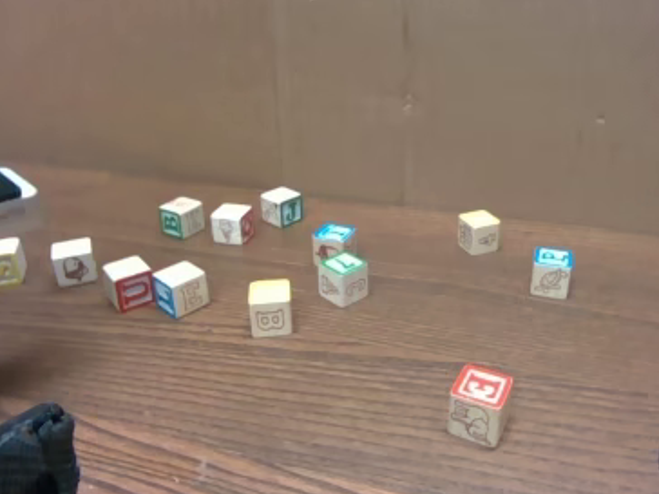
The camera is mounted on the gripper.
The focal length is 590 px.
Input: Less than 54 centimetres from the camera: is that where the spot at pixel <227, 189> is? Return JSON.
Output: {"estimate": false}
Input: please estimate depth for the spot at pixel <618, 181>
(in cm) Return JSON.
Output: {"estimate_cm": 55.5}
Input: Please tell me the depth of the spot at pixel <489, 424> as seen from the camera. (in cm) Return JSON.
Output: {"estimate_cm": 32.3}
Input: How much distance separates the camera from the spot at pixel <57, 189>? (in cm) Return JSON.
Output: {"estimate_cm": 73.2}
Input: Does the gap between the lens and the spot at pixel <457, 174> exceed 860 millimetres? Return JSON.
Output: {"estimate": false}
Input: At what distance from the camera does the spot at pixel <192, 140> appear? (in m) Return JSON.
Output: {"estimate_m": 0.731}
